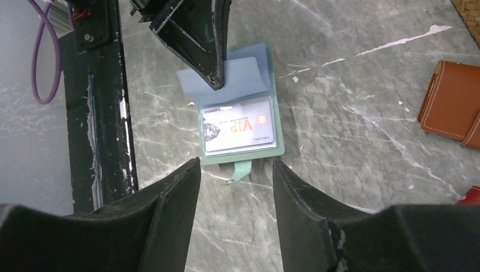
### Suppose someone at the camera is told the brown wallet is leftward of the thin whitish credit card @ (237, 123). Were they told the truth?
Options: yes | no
no

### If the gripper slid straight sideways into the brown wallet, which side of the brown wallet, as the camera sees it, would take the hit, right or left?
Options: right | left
left

